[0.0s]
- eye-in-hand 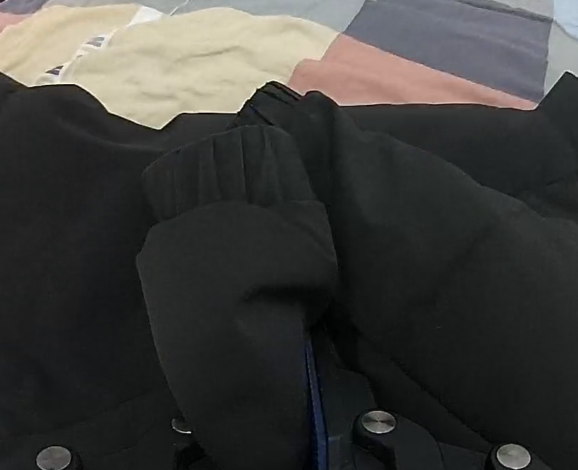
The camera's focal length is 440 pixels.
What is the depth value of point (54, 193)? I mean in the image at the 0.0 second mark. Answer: 6.9 in
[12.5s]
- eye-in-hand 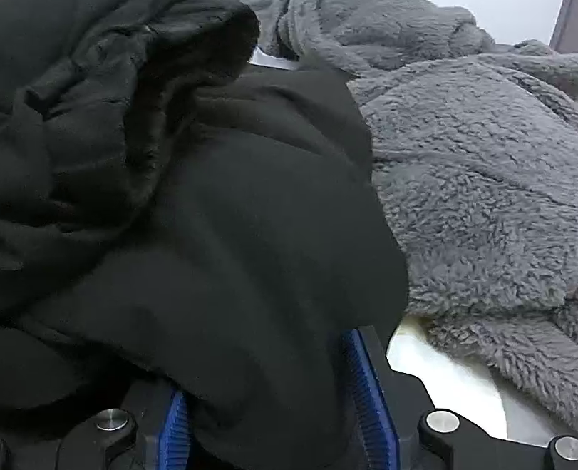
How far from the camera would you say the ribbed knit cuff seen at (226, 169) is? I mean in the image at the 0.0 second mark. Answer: 4.5 in
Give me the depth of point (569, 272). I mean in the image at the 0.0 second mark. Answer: 4.8 in
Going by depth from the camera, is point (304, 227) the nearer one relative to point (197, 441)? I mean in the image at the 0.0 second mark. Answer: Nope
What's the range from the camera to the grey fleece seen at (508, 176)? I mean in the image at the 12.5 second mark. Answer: 8.3 in
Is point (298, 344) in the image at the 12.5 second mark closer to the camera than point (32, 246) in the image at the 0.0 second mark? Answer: Yep
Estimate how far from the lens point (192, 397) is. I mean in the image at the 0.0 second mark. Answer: 3.0 in
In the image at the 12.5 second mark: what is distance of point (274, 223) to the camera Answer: 4.0 in
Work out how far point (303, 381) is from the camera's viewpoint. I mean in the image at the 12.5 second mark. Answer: 3.6 in
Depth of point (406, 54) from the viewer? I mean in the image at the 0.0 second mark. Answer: 13.3 in
